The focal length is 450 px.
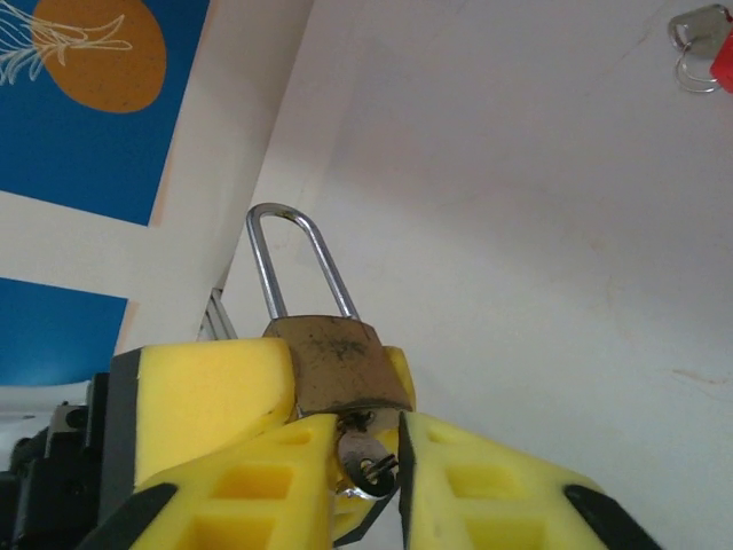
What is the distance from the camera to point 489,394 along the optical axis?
23.4 cm

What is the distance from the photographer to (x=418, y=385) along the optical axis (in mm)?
282

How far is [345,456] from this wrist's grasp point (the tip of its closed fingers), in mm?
7

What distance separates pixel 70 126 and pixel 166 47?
0.17 m

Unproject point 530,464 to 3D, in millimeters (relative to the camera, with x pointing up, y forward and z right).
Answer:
(-29, 69, 26)

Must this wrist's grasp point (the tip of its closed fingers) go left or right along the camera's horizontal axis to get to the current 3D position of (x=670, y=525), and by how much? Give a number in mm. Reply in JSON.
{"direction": "right", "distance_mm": 105}

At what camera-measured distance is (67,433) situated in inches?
5.35

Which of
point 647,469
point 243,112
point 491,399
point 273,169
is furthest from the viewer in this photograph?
point 243,112

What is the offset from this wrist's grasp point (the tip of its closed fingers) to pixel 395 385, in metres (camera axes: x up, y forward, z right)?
(0.009, 0.008, 0.006)

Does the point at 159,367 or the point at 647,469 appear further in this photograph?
the point at 647,469

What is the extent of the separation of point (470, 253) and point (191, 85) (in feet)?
1.84

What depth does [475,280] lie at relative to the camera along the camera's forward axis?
0.26 metres

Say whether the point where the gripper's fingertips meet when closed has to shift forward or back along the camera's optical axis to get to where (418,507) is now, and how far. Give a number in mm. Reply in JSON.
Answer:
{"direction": "back", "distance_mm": 30}

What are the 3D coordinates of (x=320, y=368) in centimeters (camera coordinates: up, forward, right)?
(-2.0, 9.5, -0.9)

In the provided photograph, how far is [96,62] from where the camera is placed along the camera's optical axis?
1.950 ft

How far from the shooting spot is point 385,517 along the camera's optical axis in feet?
0.92

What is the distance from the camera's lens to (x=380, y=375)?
10.1 centimetres

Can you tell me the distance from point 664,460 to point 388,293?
7.84 inches

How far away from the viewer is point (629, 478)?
169mm

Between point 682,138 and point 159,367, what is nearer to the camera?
point 159,367

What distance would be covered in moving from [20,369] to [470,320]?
72.4 centimetres

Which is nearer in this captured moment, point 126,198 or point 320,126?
point 320,126

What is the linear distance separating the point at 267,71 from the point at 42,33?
0.29 m

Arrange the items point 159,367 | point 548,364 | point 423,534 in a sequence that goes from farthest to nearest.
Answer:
point 548,364
point 159,367
point 423,534

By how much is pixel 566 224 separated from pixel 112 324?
2.326 feet

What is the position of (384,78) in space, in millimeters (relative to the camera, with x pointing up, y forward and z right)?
(179, 409, 18)

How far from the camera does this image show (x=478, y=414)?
23.7cm
